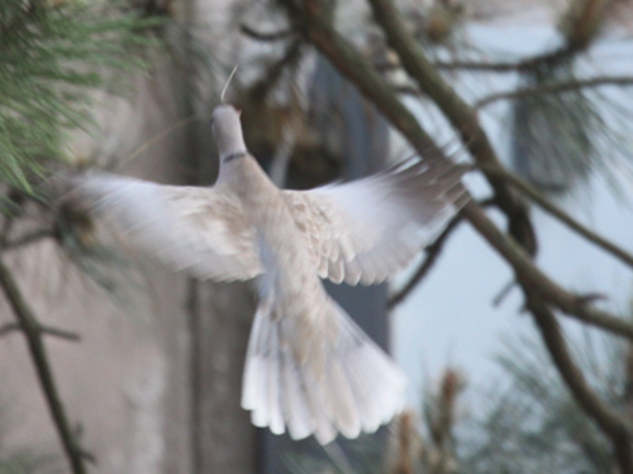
the dove in flight seen at (292, 269) observed depth (feet)	6
lens-to-spot at pixel (231, 192) distance (feet)	5
lens-to-spot at pixel (427, 168) distance (feet)	6
the spot at pixel (23, 87) z distance from camera (feet)	6
